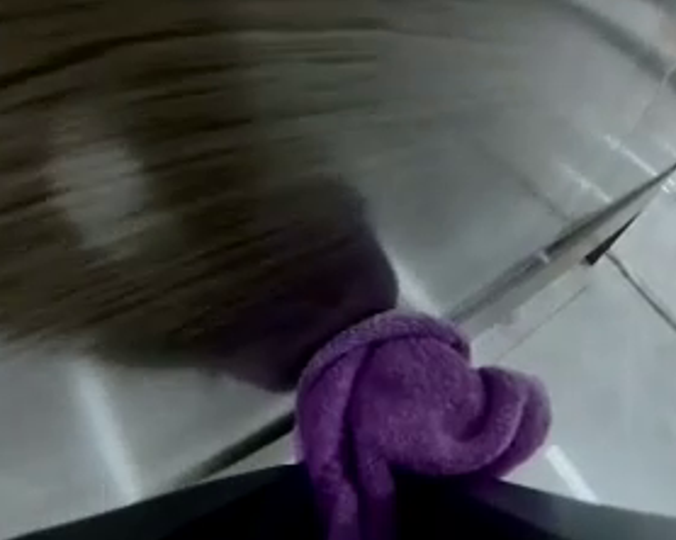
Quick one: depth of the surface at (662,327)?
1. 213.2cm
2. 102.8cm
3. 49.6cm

3

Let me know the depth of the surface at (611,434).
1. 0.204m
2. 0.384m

2

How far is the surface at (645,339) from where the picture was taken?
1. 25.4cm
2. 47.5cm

2

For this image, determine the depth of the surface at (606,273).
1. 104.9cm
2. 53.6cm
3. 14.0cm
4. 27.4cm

2

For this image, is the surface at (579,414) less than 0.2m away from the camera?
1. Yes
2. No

2

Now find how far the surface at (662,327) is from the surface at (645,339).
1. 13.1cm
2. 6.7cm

2

